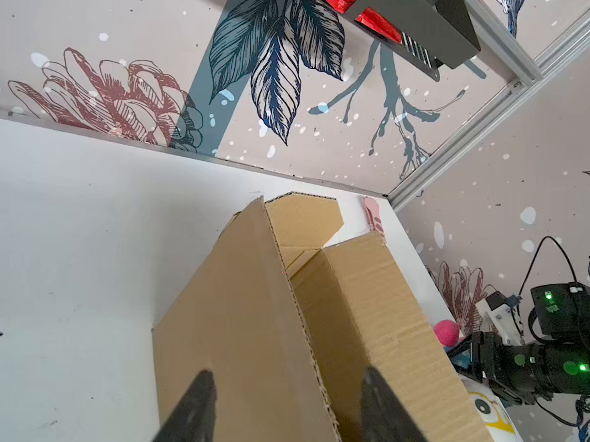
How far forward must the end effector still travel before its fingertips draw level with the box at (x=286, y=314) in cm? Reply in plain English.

In the gripper's forward direction, the gap from the tips to the box measures 8.3 centimetres.

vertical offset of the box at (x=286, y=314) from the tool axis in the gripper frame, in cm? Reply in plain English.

The TCP, moving up or down in the gripper's frame to center on the box at (x=286, y=314), needs to go 5.9 centimetres down.

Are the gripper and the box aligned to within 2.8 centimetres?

nope

